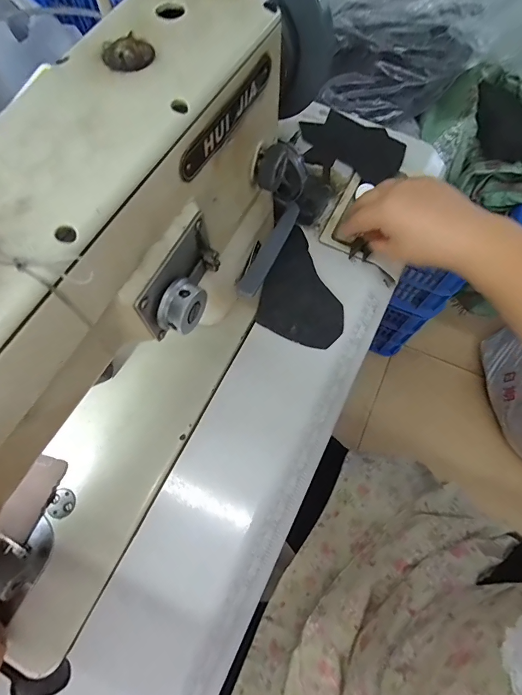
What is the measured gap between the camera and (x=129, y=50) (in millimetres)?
211

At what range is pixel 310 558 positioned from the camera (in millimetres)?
484

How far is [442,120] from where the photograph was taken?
643 mm

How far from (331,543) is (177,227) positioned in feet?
1.39

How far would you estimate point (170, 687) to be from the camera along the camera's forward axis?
0.995 ft

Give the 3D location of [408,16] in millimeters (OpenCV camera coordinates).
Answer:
(208, -469, 537)

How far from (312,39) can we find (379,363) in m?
0.90

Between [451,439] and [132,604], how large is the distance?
96.5 centimetres

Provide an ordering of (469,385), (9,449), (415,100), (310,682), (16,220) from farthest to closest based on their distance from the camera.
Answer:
(469,385) > (415,100) > (310,682) > (9,449) > (16,220)

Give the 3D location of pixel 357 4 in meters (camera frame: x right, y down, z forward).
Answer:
(0.152, -0.541, 0.597)

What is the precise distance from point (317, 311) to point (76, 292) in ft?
0.87

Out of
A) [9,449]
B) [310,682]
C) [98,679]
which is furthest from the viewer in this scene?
[310,682]

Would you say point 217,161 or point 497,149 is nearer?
point 217,161

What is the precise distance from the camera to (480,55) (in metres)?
0.57

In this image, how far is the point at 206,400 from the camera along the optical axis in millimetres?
382

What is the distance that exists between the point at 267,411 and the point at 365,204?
0.22 meters

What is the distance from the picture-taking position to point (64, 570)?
1.059 ft

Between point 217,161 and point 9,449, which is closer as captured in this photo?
point 9,449

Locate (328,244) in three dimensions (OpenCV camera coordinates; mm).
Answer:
(78, -119, 437)

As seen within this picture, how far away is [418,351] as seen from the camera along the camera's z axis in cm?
112.8

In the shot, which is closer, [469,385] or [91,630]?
[91,630]

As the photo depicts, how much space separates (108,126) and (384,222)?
23.9cm

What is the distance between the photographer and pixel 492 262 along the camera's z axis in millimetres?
307
